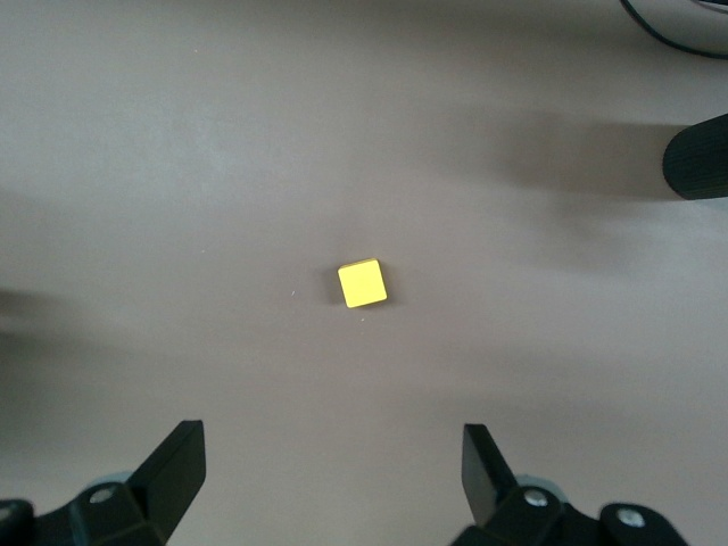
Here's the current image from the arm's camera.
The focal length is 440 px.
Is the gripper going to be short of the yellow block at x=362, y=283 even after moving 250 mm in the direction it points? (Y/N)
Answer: Y
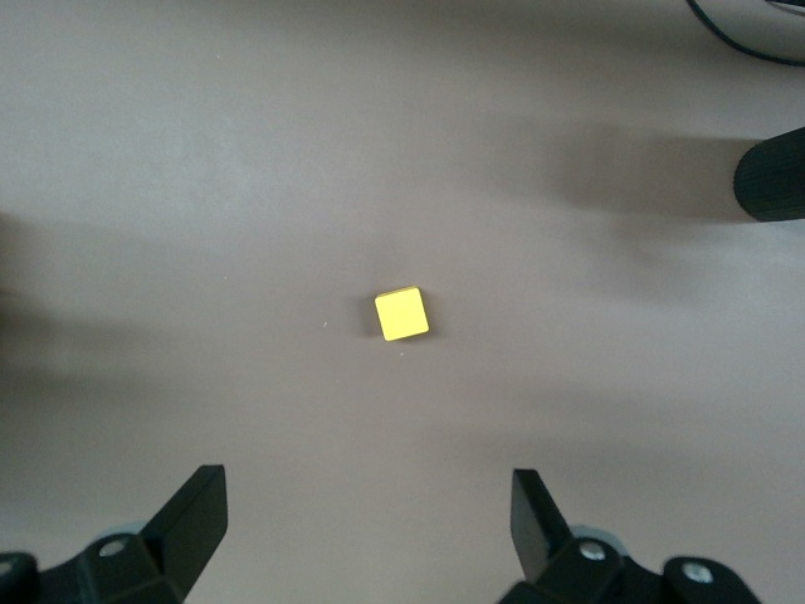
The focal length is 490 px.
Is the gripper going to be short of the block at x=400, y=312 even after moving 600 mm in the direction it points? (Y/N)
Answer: N
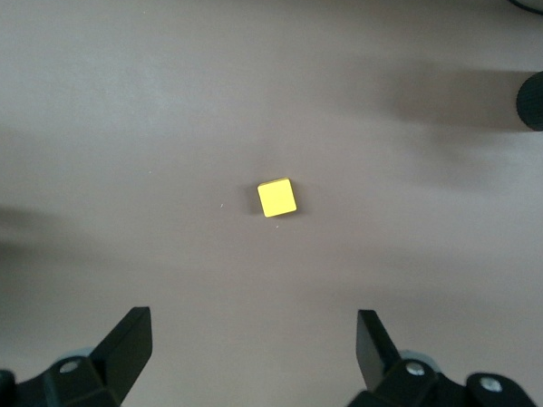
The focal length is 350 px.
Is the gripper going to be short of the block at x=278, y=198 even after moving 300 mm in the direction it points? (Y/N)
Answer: Y
